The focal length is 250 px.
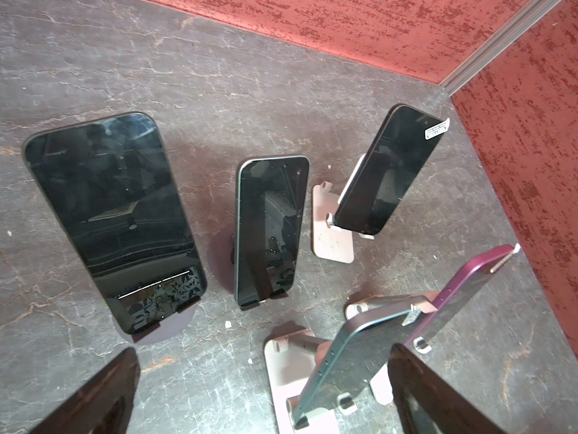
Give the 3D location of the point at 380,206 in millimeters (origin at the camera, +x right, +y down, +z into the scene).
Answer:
(111, -13, 327)

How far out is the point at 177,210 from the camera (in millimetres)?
178

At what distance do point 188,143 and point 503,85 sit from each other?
77.4cm

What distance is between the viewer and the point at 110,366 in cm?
7.6

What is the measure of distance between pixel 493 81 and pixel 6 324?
3.281 ft

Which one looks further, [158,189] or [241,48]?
[241,48]

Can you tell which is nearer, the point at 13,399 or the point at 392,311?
the point at 392,311

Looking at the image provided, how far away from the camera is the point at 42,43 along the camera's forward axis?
0.298 m

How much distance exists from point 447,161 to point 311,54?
0.373 m

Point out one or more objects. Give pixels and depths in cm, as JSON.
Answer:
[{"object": "large black phone", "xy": [113, 222], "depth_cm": 15.3}, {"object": "narrower phone", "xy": [270, 230], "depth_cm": 23.6}, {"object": "teal-edged phone", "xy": [345, 361], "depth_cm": 17.3}, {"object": "stickered phone", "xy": [388, 167], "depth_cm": 30.1}]

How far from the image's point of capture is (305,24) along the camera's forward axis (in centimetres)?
53.0

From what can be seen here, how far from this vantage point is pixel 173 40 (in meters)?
0.394

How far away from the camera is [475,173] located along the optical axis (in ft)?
2.058

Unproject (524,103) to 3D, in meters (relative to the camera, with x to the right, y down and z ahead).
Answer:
(0.541, -0.246, 0.640)

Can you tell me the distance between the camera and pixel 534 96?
62.5cm

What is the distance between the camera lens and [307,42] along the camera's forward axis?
0.560 metres

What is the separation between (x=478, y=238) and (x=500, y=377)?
9.00 inches

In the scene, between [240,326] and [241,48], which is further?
[241,48]
